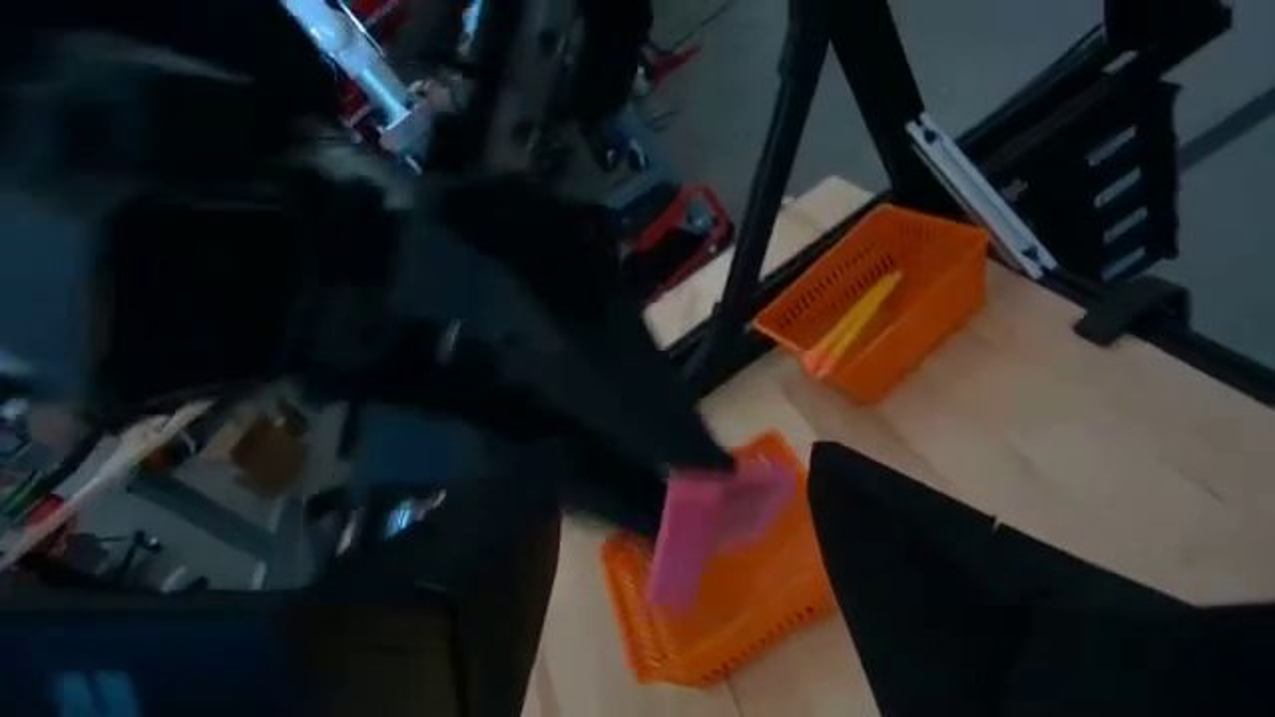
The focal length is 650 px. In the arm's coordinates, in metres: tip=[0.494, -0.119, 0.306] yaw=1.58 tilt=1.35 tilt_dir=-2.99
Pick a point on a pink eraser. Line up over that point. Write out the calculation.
Pink eraser: at (724, 506)
Where the gripper would land: (706, 482)
Offset right in the image ≈ 0.000 m
Offset up in the image ≈ -0.002 m
Image right, in the arm's axes = (cos(yaw), sin(yaw)) = (cos(1.58), sin(1.58)) = (-0.009, 1.000)
Image up, in the arm's axes = (-sin(yaw), cos(yaw)) = (-1.000, -0.009)
Move = offset right * image right + offset up * image up = 0.000 * (-0.009, 1.000) + (-0.002) * (-1.000, -0.009) = (0.002, 0.000) m
Target = tip + move = (0.494, -0.119) + (0.002, 0.000) = (0.496, -0.119) m
Distance to move = sqrt(0.002^2 + 0.000^2) = 0.002 m
Already lined up (within 0.02 m)? 0.002 < 0.02, so yes
